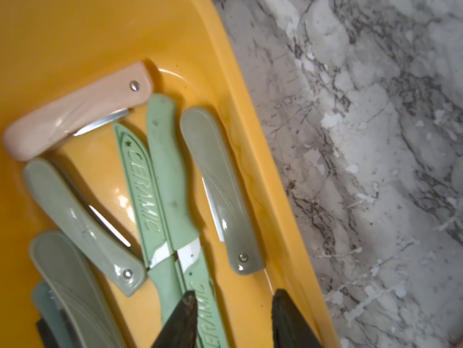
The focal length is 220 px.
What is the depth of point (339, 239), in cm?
13.5
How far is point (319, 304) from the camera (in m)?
0.08
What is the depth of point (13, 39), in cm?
9.4
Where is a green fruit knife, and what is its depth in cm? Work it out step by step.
Location: (162, 174)
Edges: (143, 246), (200, 233)
Span in pixels = sqrt((200 - 143)**2 + (246 - 233)**2) = 58 px
True span ~ 3.4 cm
Distance from the camera = focal length * true span / span in pixels = 220 * 3.4 / 58 = 12.9 cm
